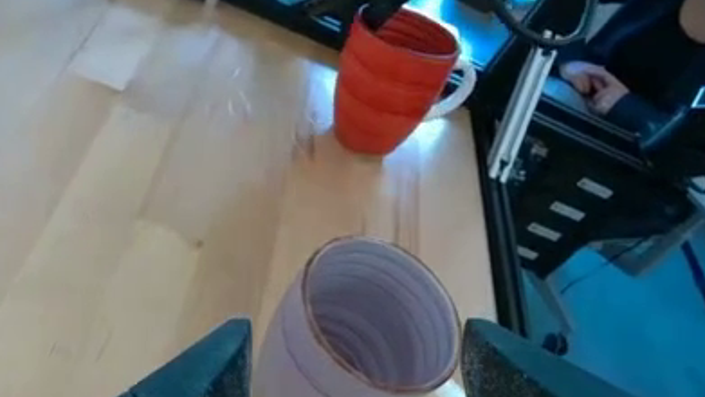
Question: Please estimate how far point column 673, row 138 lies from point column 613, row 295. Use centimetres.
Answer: Approx. 163.7 centimeters

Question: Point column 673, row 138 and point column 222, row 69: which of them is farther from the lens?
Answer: Point column 673, row 138

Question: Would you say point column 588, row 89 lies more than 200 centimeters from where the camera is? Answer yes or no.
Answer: No

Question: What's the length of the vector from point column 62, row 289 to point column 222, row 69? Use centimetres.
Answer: Approx. 27.0 centimeters

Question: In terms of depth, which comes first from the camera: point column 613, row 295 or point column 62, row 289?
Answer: Point column 62, row 289

